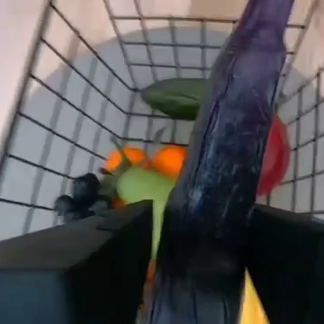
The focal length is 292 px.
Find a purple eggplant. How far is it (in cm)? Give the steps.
Location: (234, 117)
Edges: (188, 156), (260, 169)
Size in pixels = sqrt((260 - 188)^2 + (169 - 156)^2) = 73 px
True size ≈ 2.3 cm
Distance from the camera = focal length * true size / size in pixels = 292 * 2.3 / 73 = 9.2 cm
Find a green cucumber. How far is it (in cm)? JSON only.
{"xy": [181, 95], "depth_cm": 30.2}
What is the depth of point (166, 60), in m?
0.339
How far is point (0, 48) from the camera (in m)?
0.387
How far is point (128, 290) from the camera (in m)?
0.074
